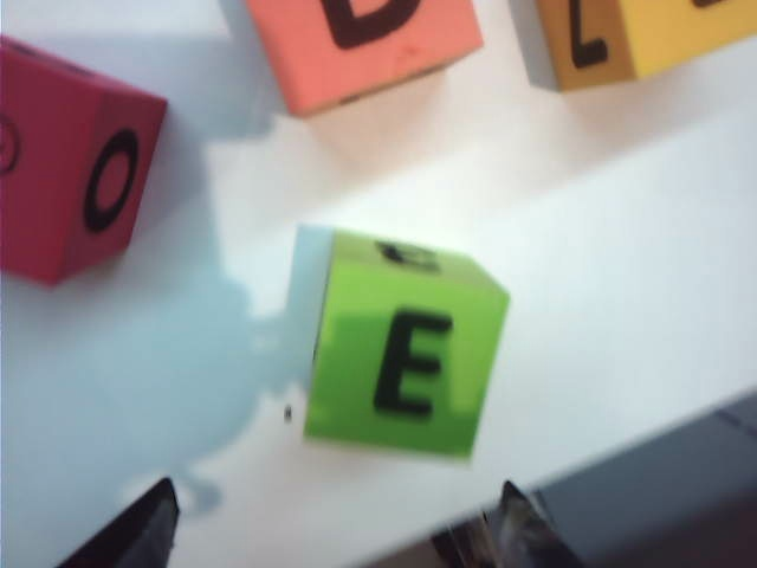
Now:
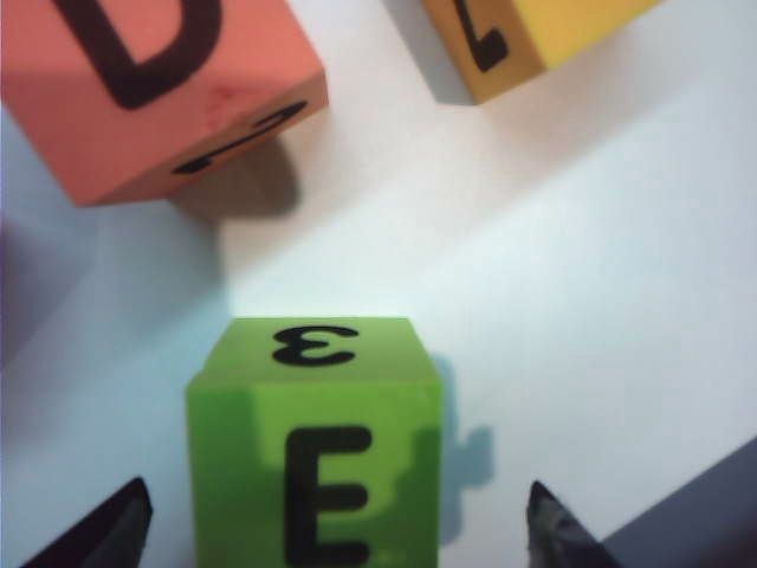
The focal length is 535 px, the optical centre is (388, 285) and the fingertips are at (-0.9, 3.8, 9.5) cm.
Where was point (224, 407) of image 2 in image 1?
[355, 278]
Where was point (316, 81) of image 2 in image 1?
[469, 53]
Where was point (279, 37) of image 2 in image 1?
[457, 17]
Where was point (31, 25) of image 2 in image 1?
out of view
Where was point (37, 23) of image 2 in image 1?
out of view
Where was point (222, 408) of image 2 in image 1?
[354, 279]
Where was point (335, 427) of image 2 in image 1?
[428, 311]
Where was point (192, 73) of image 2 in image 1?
[391, 32]
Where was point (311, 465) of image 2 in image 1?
[406, 335]
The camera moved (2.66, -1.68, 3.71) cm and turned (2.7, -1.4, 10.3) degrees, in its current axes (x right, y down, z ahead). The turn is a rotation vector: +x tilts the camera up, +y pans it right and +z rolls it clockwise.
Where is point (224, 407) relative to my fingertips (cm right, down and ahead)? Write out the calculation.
In image 1: (355, 278)
Lens distortion: small
With the camera's turn undone = (355, 278) rotated by (-2.7, 1.4, -10.3) degrees = (370, 308)
Disparity in x = 370 − 224 = 146 px
Pixels from centre = 370 − 388 = -18 px
Depth = (focal length × move right − pixels from centre × move ahead) ÷ disparity = (535 × 2.66 − (-18) × 3.71) ÷ 146 = (1423.1 − (-66.78)) ÷ 146 = 1489.88 ÷ 146 = 10.2 cm
Right of the camera = (x − centre x) × depth ÷ focal length = (224 − 388) × 10.2 ÷ 535 = -3.1 cm
Down from the camera = (y − centre y) × depth ÷ focal length = (407 − 285) × 10.2 ÷ 535 = 2.3 cm
From the fingertips = (right, down, depth) − fingertips = (-3.1, 2.3, 10.2) − (-0.9, 3.8, 9.5) = (-2.2, -1.5, 0.7) cm
Between the fingers? maybe
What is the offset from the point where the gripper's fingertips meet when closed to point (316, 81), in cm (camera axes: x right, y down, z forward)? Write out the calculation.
In image 1: (469, 53)
Lens distortion: small
With the camera's turn undone = (469, 53) rotated by (-2.7, 1.4, -10.3) degrees = (441, 70)
Disparity in x = 441 − 316 = 125 px
Pixels from centre = 441 − 388 = 53 px
Depth = (focal length × move right − pixels from centre × move ahead) ÷ disparity = (535 × 2.66 − 53 × 3.71) ÷ 125 = (1423.1 − 196.63) ÷ 125 = 1226.47 ÷ 125 = 9.8 cm
Right of the camera = (x − centre x) × depth ÷ focal length = (316 − 388) × 9.8 ÷ 535 = -1.3 cm
Down from the camera = (y − centre y) × depth ÷ focal length = (81 − 285) × 9.8 ÷ 535 = -3.7 cm
From the fingertips = (right, down, depth) − fingertips = (-1.3, -3.7, 9.8) − (-0.9, 3.8, 9.5) = (-0.4, -7.5, 0.3) cm
Between the fingers? no
